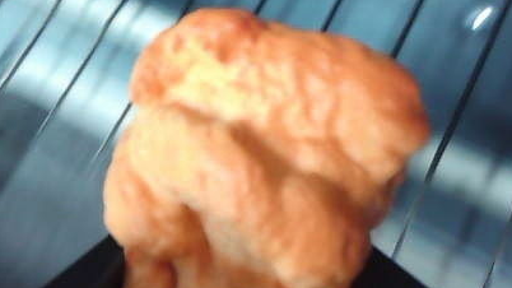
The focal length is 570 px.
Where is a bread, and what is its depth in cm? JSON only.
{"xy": [260, 176], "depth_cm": 8.6}
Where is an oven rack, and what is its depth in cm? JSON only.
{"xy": [423, 24], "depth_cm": 24.3}
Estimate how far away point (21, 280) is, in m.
0.258
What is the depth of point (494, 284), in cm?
21.4
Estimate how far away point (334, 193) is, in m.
0.088
